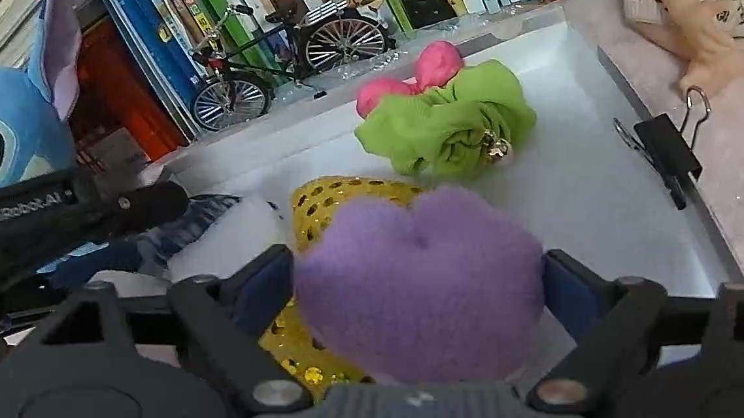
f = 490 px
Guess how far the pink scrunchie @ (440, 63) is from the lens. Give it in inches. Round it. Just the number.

10

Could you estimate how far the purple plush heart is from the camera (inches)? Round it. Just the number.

5

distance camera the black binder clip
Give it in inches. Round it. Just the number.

6

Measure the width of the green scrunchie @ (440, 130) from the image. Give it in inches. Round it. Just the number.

2

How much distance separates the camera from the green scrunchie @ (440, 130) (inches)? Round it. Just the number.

8

